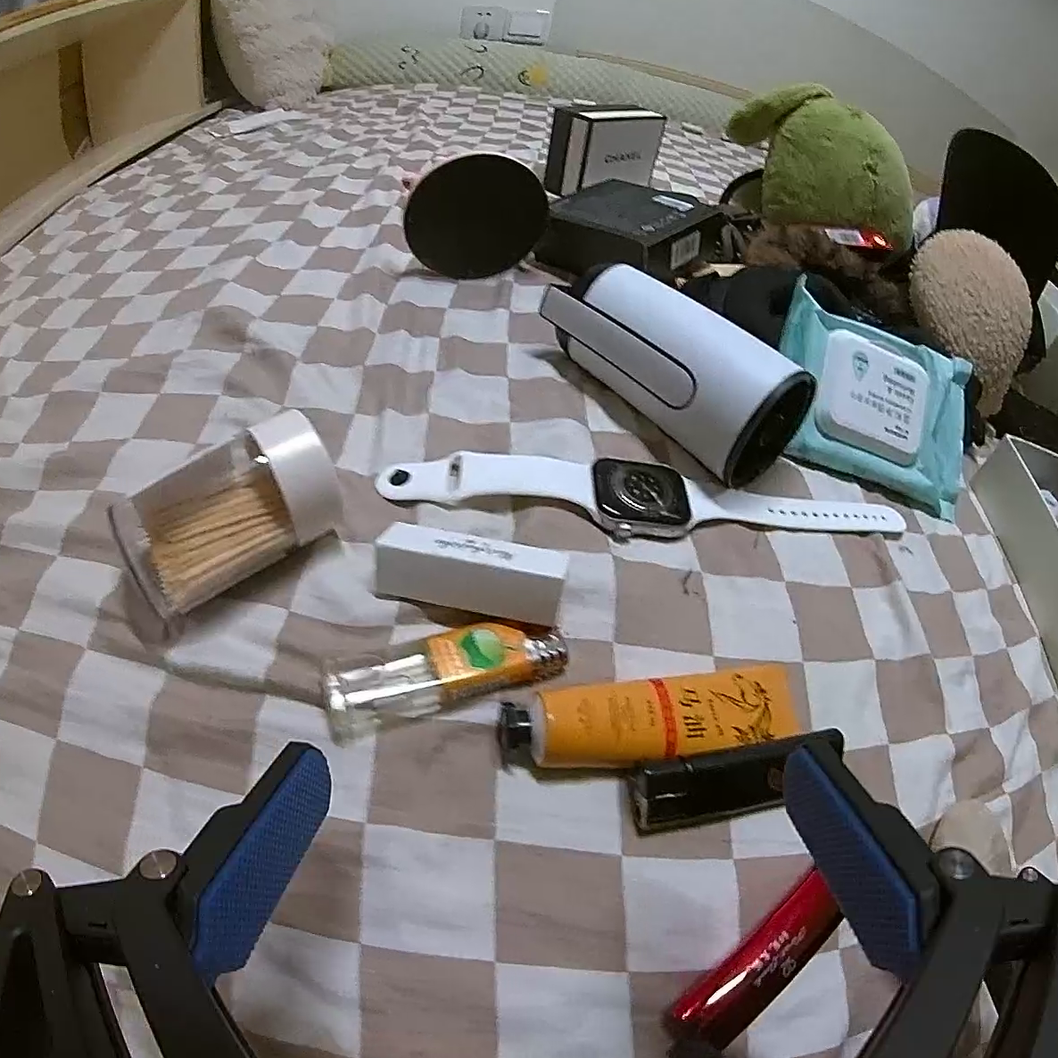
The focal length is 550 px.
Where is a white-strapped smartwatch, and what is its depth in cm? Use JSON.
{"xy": [648, 500], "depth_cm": 22.6}
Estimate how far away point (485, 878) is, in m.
0.146
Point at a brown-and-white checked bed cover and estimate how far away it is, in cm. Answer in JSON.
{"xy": [470, 960], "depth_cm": 13.0}
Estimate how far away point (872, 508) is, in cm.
25.6
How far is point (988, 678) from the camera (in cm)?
21.3
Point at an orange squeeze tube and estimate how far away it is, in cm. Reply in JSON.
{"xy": [590, 726], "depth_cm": 16.2}
